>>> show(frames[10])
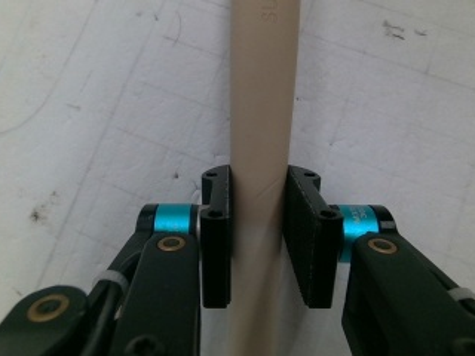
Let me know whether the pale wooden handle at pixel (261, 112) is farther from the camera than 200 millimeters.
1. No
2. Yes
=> 1
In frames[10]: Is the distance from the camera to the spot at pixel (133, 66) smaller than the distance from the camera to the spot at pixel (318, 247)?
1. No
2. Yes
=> 1
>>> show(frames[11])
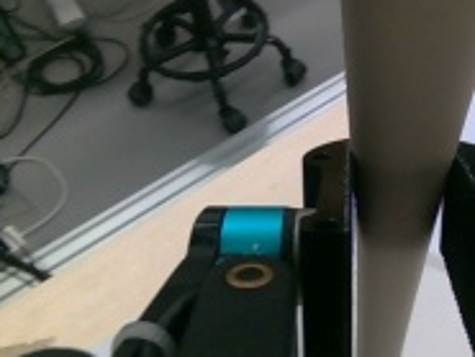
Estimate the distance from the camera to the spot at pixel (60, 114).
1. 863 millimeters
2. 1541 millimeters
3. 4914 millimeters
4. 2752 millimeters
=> 2
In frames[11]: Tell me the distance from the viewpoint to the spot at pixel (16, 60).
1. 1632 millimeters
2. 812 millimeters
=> 1
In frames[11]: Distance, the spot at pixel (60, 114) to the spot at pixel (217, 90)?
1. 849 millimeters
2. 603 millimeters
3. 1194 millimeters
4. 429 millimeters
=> 4
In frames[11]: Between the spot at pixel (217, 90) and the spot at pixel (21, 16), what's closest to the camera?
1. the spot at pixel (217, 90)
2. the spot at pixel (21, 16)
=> 1
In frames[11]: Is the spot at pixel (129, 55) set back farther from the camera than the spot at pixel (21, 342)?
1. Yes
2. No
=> 1
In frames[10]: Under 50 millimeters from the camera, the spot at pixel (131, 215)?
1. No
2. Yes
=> 1
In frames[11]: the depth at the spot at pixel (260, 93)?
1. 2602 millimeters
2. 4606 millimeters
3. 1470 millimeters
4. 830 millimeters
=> 3
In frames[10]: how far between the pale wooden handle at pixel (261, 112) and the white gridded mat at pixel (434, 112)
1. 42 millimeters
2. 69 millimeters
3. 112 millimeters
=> 2
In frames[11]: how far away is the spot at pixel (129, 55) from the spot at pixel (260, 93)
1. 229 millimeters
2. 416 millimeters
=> 2
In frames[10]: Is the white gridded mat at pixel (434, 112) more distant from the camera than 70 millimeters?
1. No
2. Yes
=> 2
